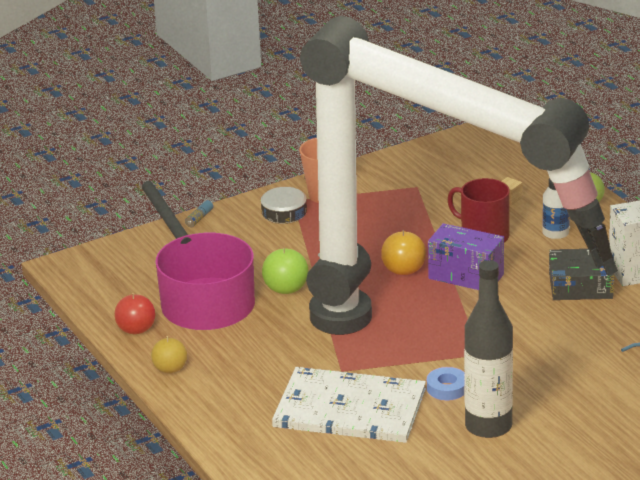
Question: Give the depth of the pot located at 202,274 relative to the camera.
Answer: 4.03 meters.

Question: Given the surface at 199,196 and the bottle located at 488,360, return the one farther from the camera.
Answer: The surface at 199,196.

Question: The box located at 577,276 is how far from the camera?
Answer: 3.91 meters.

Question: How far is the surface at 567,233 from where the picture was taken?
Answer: 4.12 meters.

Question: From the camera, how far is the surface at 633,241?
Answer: 3.92 meters.

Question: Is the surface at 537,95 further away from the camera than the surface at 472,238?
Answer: Yep.

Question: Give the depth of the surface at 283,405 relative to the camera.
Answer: 3.68 meters.

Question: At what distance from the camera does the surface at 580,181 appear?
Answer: 3.52 meters.

